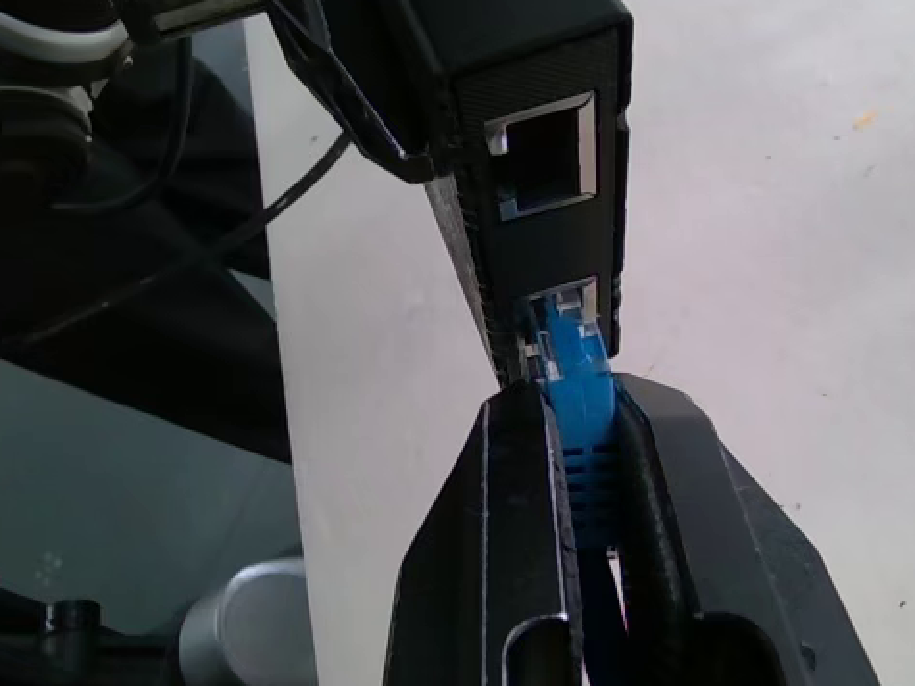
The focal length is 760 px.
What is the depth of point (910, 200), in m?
0.231
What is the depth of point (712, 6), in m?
0.304
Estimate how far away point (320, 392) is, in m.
0.297
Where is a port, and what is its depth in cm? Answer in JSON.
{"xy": [544, 147], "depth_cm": 8.1}
